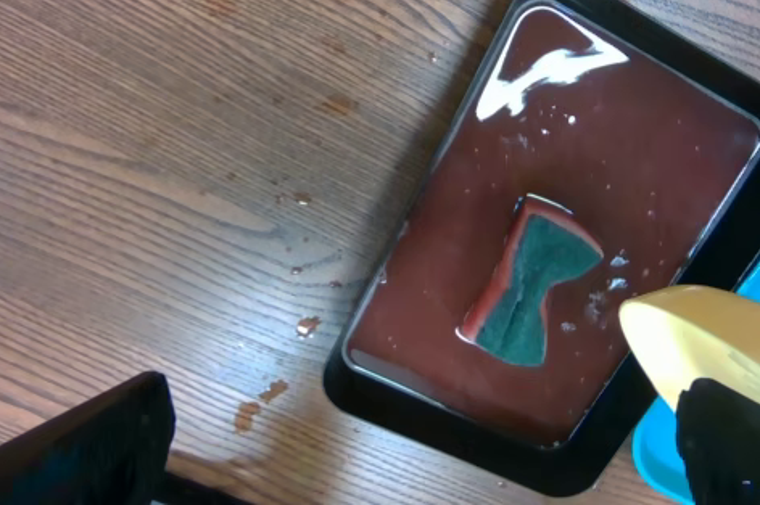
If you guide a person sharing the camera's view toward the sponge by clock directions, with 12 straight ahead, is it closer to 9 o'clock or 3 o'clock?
3 o'clock
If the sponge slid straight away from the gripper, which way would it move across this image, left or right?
Right
